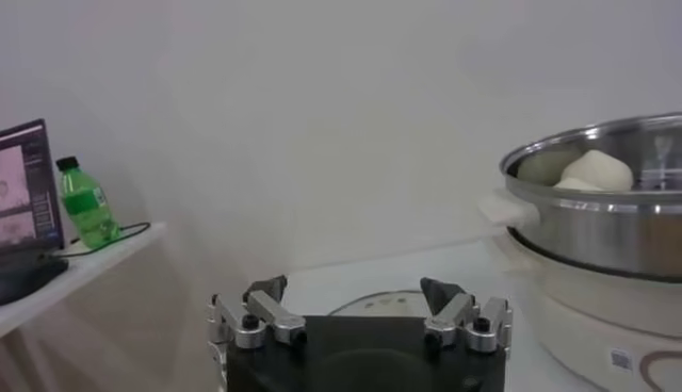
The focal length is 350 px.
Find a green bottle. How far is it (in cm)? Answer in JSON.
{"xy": [83, 199], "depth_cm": 60.6}
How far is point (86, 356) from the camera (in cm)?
104.7
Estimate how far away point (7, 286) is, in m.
0.469
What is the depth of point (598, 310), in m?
0.321
